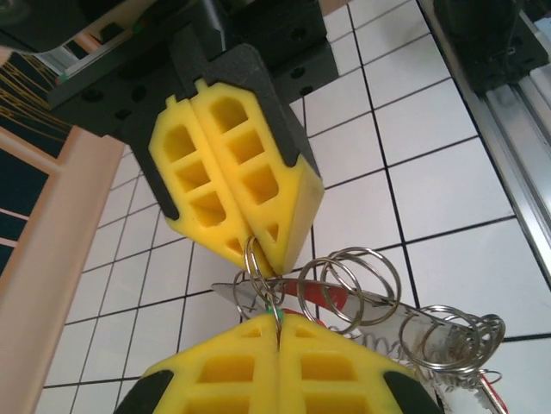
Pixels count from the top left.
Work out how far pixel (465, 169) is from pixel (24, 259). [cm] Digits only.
72.2

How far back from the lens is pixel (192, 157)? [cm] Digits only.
10.8

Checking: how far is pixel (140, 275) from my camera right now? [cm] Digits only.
55.4

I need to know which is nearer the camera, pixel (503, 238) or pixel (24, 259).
pixel (503, 238)

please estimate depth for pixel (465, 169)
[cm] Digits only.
34.3

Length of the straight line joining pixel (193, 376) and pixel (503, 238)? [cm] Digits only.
31.7

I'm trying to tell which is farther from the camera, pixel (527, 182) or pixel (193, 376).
pixel (527, 182)

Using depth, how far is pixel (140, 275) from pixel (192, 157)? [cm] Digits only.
50.1

